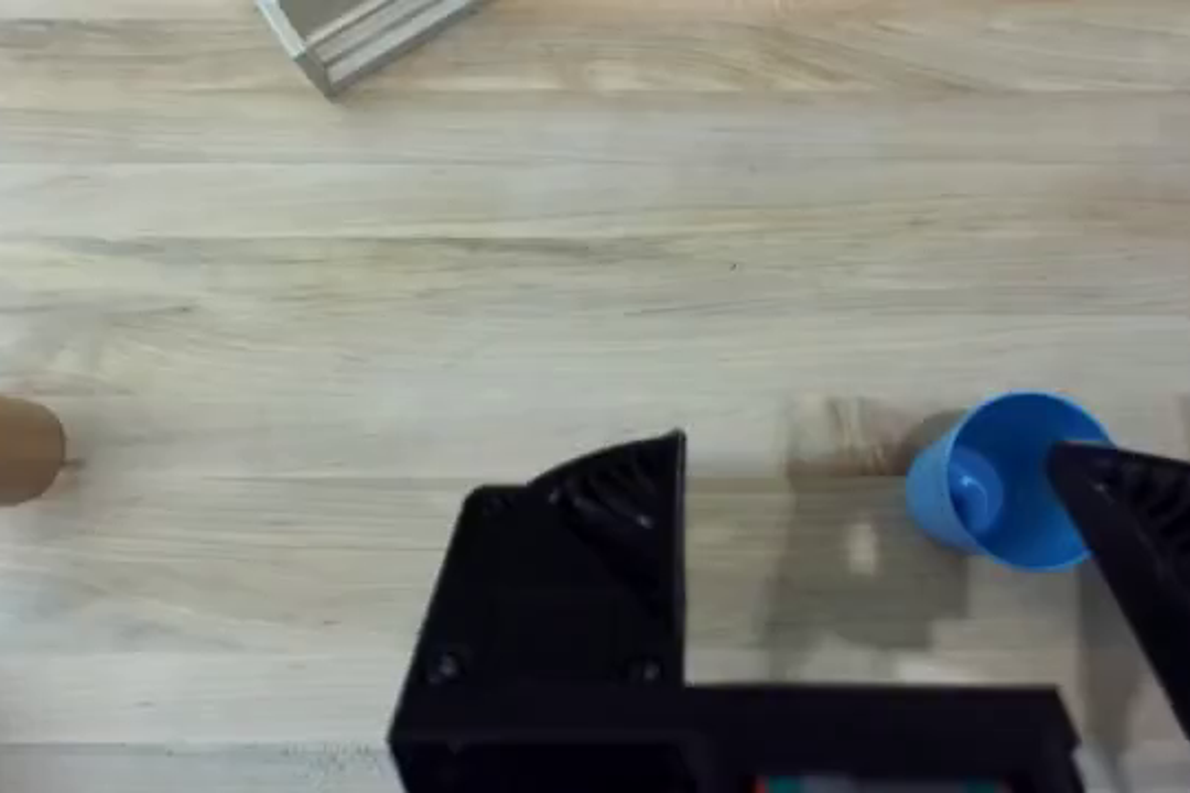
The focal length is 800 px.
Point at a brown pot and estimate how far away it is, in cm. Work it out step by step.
Pixel: (25, 428)
Edges: (27, 402), (27, 498)
Size in pixels = 498 − 402 = 96 px
Real size ≈ 5.3 cm
Distance from the camera = focal length × real size ÷ size in pixels = 800 × 5.3 ÷ 96 = 44.2 cm
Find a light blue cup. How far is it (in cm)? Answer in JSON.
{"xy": [986, 505], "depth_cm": 43.7}
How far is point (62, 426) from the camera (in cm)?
45.8
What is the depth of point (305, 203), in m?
0.483
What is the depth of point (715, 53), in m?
0.495
